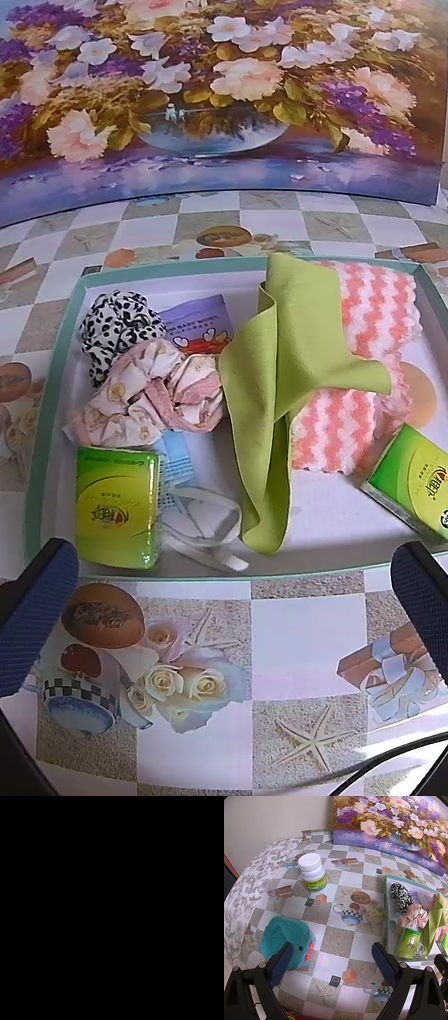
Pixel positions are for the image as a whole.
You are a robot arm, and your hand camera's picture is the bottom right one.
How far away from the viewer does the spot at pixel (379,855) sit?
About 36.4 centimetres from the camera.
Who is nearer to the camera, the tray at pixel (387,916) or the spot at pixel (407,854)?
Closer: the tray at pixel (387,916)
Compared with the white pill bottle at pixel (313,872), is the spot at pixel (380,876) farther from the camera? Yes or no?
Yes
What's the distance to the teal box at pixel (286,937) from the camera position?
Roughly 14.2 centimetres.
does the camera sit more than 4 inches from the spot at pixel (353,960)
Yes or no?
Yes
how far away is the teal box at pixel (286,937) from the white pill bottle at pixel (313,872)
About 14.6 centimetres, straight-line.
